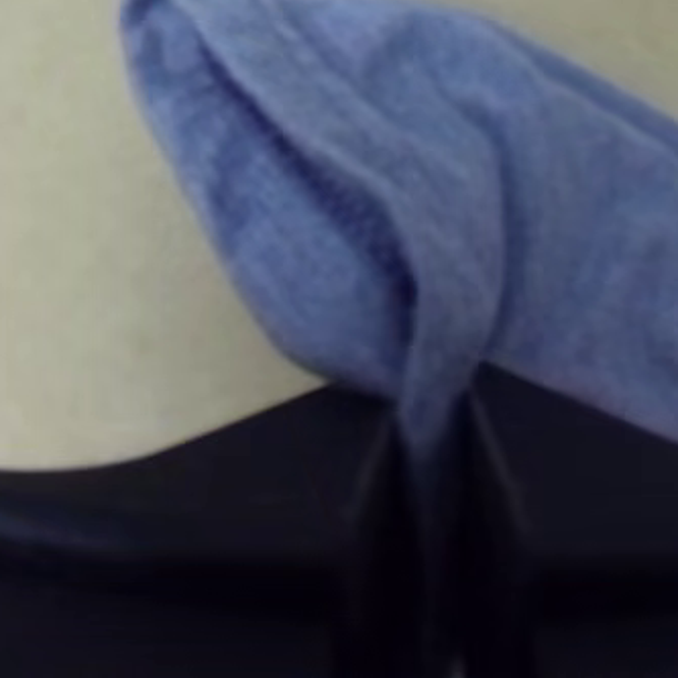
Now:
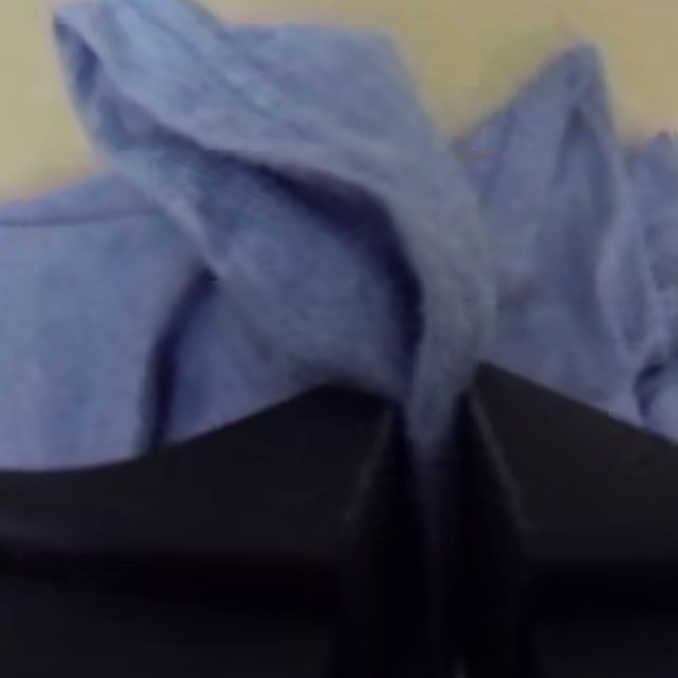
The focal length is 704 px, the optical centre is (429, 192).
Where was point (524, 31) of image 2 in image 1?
out of view
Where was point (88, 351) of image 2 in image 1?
out of view
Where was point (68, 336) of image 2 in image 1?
out of view
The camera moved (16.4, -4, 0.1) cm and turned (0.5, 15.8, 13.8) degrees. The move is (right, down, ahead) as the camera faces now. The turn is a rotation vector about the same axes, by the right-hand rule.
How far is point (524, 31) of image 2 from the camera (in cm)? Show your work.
In image 1: out of view, so can't triangulate
Estimated depth ≈ 35.2 cm
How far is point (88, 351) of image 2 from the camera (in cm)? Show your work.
In image 1: out of view, so can't triangulate
Estimated depth ≈ 21.1 cm
